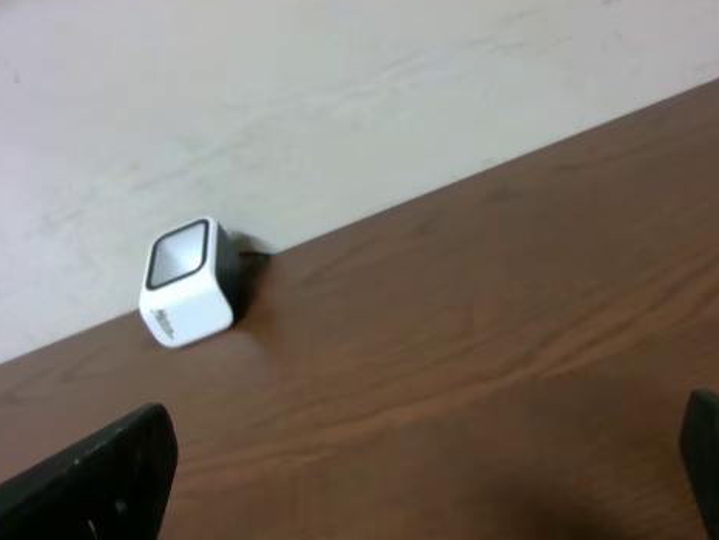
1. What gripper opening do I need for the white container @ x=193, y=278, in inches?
Approximately 4.4 inches.
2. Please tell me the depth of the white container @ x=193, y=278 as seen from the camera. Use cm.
Approximately 49.6 centimetres.
